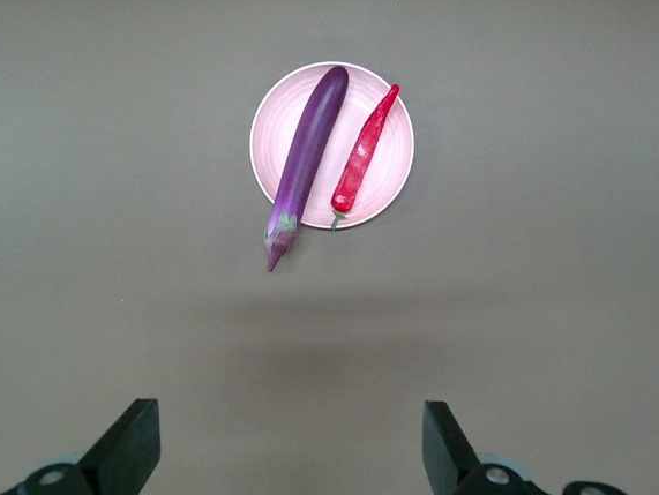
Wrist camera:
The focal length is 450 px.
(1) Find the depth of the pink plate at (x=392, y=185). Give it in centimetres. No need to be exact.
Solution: 54 centimetres
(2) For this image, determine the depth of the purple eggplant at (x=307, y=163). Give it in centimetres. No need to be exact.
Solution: 51 centimetres
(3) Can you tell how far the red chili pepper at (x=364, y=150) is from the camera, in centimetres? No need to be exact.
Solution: 52 centimetres
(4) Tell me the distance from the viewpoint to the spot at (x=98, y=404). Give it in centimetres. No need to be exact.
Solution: 60 centimetres
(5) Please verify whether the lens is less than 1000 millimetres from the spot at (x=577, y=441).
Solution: Yes
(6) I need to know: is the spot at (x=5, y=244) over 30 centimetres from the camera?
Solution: Yes
